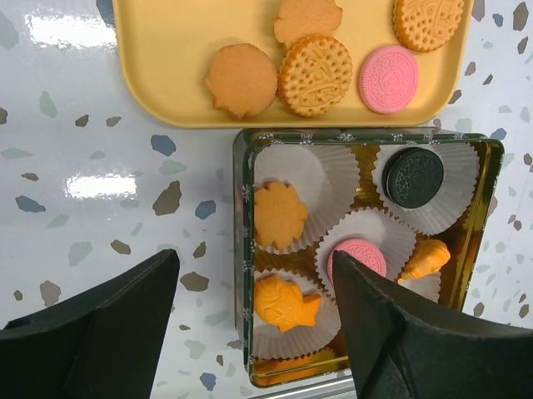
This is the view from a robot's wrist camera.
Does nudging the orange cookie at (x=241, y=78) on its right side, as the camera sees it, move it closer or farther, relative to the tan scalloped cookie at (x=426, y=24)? farther
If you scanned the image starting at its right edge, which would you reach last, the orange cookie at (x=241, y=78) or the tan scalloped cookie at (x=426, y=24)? the orange cookie
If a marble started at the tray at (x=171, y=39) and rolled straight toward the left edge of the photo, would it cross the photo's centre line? no
